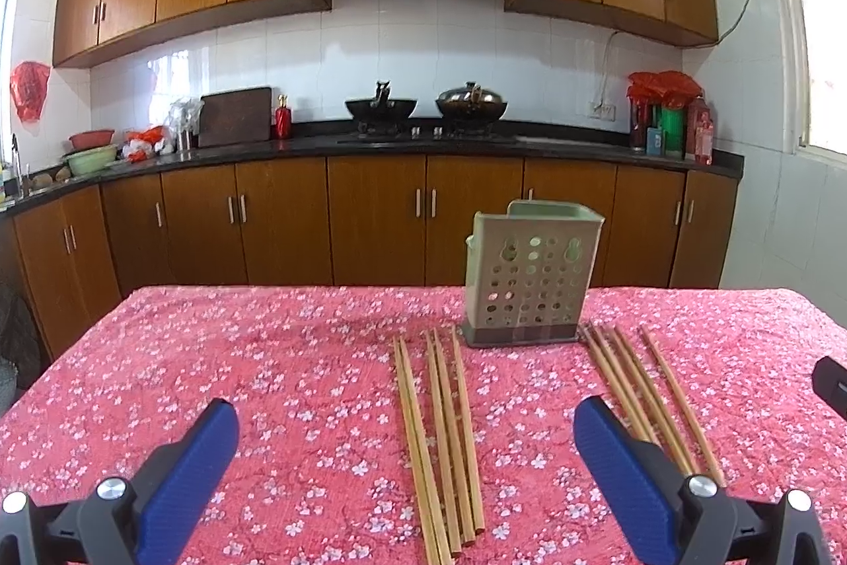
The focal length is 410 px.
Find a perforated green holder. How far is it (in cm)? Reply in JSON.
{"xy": [529, 266], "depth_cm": 39.2}
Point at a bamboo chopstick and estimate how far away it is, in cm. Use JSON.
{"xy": [672, 382], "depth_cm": 34.2}
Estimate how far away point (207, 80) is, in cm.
183.3
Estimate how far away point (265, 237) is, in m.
1.596
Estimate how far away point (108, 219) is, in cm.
155.3
